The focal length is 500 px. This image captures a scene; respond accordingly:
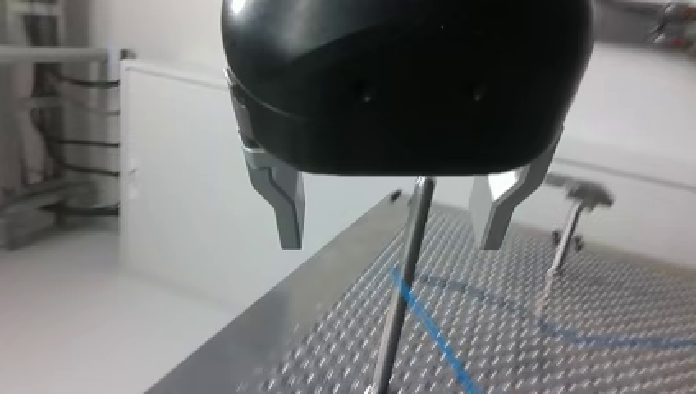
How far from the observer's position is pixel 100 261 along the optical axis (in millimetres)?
1768

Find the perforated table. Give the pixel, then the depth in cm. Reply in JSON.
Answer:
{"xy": [624, 288], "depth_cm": 58.8}

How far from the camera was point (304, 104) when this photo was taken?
0.269ft

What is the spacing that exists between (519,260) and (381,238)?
0.566 ft

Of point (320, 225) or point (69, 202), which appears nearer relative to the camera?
point (320, 225)

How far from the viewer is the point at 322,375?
35.8 cm

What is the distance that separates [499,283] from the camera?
0.54 meters

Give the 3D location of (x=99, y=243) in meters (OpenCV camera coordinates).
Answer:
(-0.956, 0.117, 1.883)

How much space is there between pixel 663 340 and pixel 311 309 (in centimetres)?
34.3

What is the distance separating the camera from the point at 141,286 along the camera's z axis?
1.66 m

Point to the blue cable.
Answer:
(435, 337)

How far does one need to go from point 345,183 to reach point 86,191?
3.886 feet

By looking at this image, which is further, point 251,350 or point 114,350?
point 114,350

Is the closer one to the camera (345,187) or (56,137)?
(345,187)

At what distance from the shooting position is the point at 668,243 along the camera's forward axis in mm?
1097

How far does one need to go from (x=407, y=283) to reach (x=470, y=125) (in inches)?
9.23

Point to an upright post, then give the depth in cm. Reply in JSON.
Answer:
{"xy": [402, 288], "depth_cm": 30.9}

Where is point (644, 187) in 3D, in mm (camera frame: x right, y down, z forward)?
(628, -53, 1083)

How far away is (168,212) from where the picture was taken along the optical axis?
5.203ft

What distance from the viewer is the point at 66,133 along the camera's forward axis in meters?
1.86
